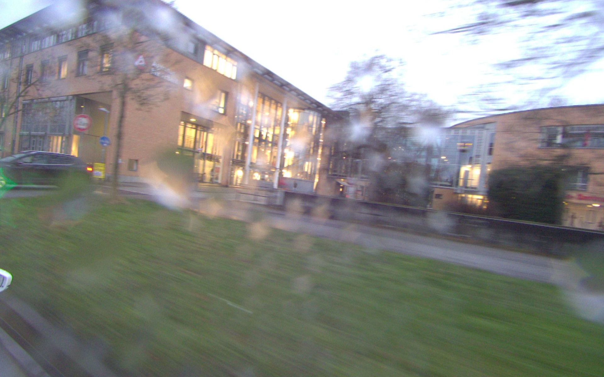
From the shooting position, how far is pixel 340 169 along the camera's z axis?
2026cm

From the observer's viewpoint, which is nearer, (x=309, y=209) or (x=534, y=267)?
(x=534, y=267)

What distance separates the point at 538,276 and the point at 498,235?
406 cm

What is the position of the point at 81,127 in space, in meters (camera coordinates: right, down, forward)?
(-7.70, -2.33, 10.78)

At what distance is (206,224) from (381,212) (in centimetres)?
688

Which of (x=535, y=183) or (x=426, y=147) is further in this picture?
(x=535, y=183)

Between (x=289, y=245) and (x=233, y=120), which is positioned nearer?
(x=289, y=245)

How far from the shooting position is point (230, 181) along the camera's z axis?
3333 cm

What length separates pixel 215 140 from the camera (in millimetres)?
46004

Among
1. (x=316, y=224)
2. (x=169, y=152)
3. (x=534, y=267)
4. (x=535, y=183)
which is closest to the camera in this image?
(x=534, y=267)

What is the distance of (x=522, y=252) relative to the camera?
9454 mm

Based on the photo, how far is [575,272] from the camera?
7253mm

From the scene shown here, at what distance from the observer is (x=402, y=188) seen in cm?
1987

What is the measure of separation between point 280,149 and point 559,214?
1282 inches

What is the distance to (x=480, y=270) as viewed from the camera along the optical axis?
18.8 ft

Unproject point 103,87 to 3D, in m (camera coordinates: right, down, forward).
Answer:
(-6.98, -3.68, 10.85)

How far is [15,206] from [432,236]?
1209cm

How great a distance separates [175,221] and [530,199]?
51.2 feet

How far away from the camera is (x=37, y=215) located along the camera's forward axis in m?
7.05

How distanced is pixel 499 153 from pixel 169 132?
37658 millimetres

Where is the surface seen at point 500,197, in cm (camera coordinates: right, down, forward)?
(1028, 1, 1622)

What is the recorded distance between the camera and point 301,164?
49519 mm

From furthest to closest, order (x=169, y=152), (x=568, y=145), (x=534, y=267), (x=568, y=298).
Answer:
1. (x=169, y=152)
2. (x=568, y=145)
3. (x=534, y=267)
4. (x=568, y=298)
